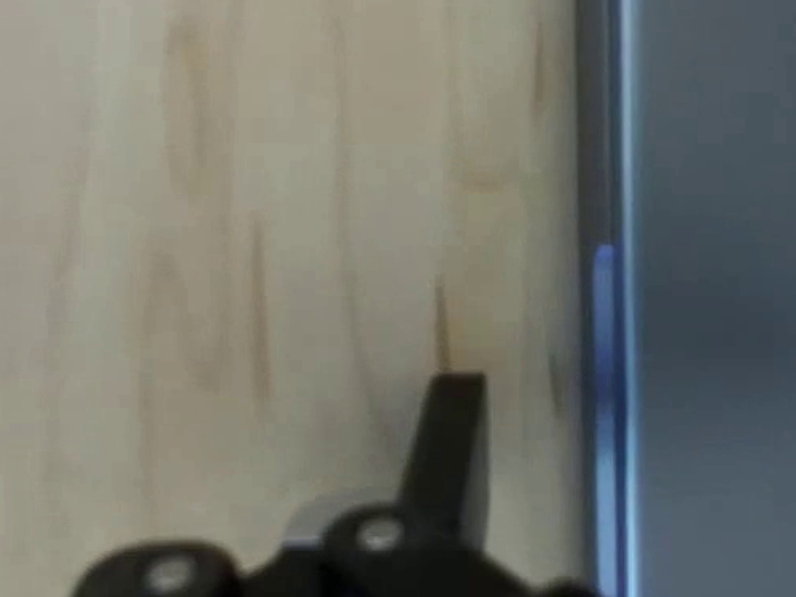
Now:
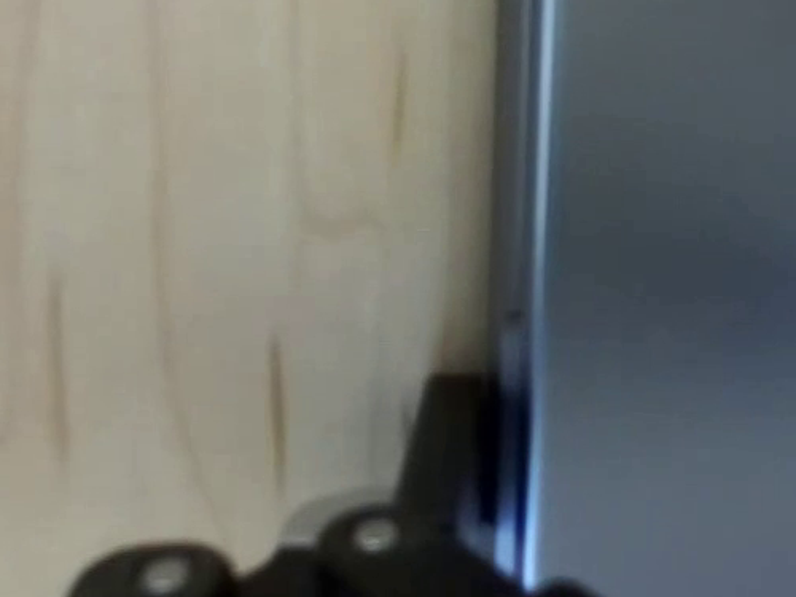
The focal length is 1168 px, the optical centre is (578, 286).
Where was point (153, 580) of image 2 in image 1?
on the gripper
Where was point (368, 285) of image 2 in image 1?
[517, 236]
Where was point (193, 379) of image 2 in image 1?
[371, 322]
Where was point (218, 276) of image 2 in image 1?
[391, 226]
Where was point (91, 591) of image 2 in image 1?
on the gripper
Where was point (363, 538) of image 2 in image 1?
on the gripper
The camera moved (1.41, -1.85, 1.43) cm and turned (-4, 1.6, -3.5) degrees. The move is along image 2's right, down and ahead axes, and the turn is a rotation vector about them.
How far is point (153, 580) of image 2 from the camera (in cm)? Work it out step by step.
Same point in image 1: it moves with the camera, so can't triangulate
Depth by eye ≈ 10.5 cm
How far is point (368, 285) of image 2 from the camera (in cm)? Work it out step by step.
Same point in image 1: (517, 236)
Lens distortion: small
Corrected for the turn = (517, 236) rotated by (4, -1.6, 3.5) degrees = (490, 149)
Disparity in y = 149 - 285 = -136 px
Pixels from centre = 149 - 286 = -137 px
Depth = (focal length * move down - pixels from centre * move ahead) / disparity = (1168 * (-1.85) - (-137) * 1.43) / (-136) = (-2160.8 - (-195.91)) / (-136) = -1964.89 / (-136) = 14.4 cm
